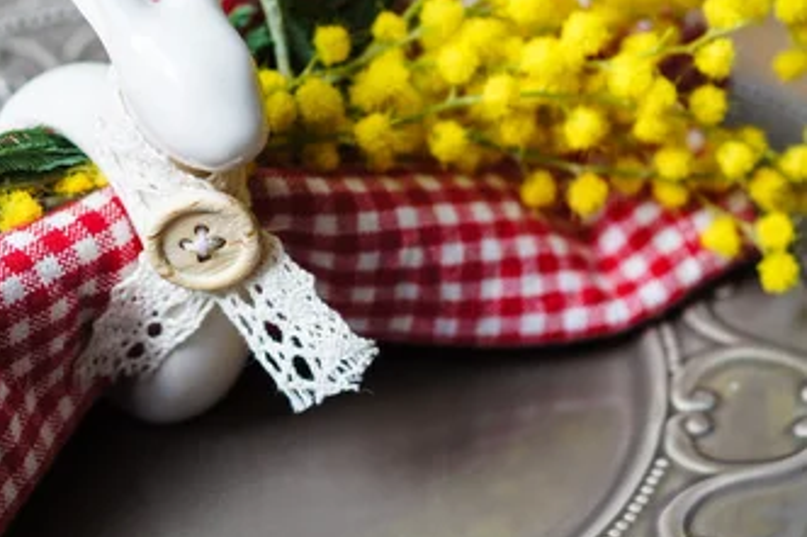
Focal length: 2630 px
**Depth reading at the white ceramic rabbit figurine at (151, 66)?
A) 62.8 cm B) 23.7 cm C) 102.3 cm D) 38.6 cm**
D

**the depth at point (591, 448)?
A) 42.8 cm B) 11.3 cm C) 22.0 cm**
A

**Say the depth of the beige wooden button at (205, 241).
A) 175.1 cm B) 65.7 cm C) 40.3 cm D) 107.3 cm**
C

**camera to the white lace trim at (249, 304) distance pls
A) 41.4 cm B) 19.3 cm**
A

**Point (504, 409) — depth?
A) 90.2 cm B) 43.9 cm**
B

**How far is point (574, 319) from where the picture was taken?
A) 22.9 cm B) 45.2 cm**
B

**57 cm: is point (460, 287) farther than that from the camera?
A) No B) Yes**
A

